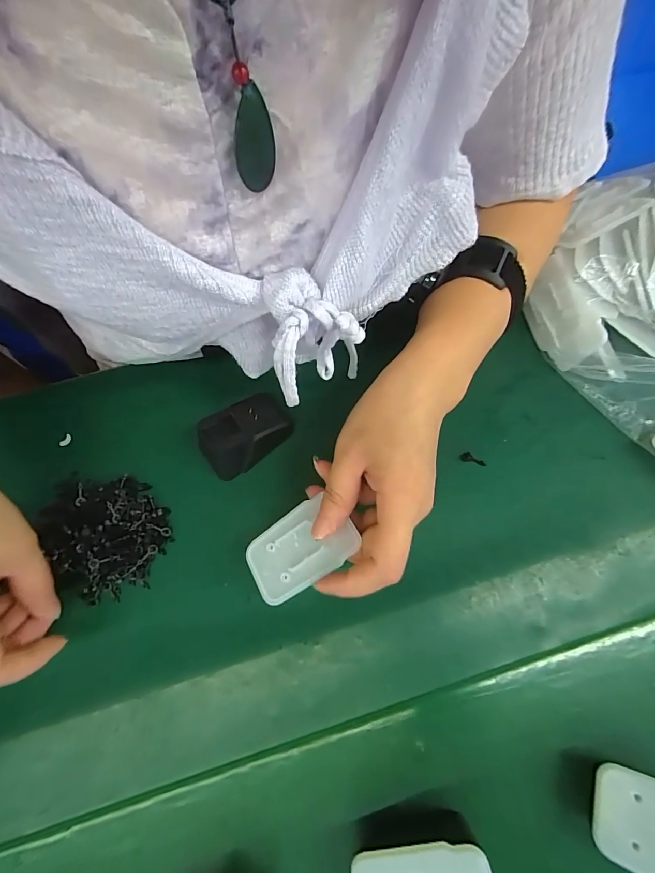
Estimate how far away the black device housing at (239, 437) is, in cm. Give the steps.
Edges: (204, 457), (285, 409)
Real size ≈ 7.0 cm
Size in pixels = √((285 - 204)² + (457 - 409)²) = 94 px
Focal length ≈ 380 px
Depth = focal length × real size / size in pixels = 380 × 7.0 / 94 = 28.3 cm
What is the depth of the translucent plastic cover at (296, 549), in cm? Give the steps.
Edges: (258, 590), (350, 519)
Real size ≈ 7.1 cm
Size in pixels = √((350 - 258)² + (590 - 519)²) = 116 px
Depth = focal length × real size / size in pixels = 380 × 7.1 / 116 = 23.3 cm
